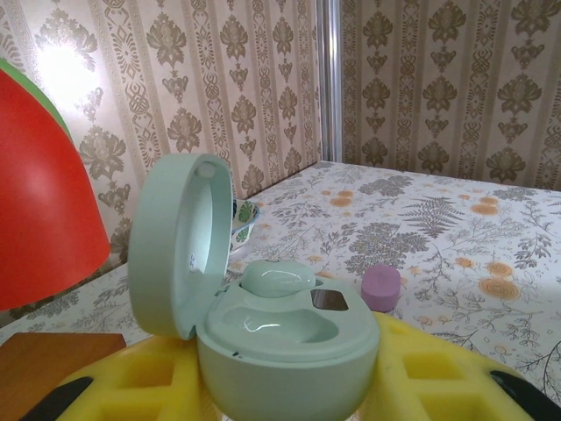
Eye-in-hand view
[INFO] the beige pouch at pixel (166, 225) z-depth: not in this picture
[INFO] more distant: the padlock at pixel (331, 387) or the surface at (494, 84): not in frame
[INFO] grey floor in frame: N
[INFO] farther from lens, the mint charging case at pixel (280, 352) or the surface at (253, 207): the surface at (253, 207)
